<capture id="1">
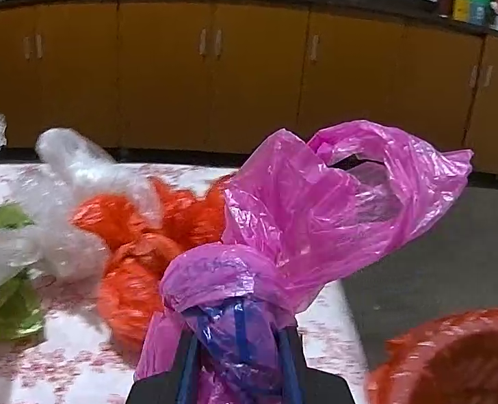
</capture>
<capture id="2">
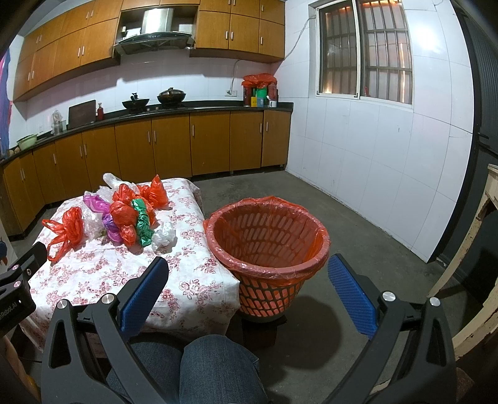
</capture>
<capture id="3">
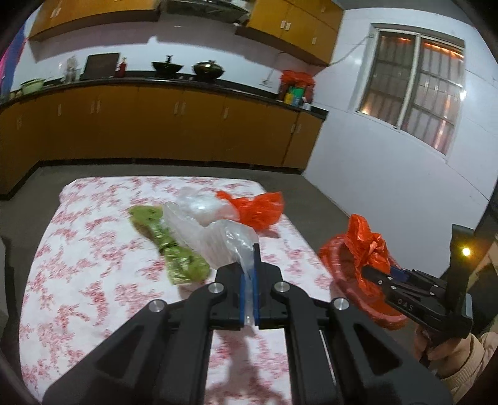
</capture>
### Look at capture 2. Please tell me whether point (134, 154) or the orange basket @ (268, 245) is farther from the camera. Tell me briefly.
Point (134, 154) is farther.

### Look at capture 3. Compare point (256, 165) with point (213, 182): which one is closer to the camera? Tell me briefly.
It's point (213, 182).

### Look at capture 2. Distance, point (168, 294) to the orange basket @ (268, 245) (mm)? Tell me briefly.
It comes to 378 mm.

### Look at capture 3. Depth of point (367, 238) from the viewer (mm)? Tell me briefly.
Estimated at 217 mm.

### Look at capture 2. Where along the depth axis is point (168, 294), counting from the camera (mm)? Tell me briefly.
It's roughly 261 mm from the lens.

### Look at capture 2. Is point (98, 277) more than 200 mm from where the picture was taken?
Yes.

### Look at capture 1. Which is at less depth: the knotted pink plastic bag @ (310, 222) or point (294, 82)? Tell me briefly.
The knotted pink plastic bag @ (310, 222) is the nearer one.

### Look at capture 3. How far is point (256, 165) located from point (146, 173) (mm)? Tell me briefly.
I'd say 1171 mm.

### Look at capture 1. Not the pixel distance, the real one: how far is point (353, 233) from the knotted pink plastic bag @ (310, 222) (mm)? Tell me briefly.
Best guess: 13 mm.

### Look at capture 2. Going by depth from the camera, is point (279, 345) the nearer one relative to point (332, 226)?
Yes.

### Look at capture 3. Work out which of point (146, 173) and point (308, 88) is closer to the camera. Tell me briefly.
Point (146, 173) is closest.

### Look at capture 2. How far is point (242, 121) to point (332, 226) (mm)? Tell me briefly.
roughly 1360 mm

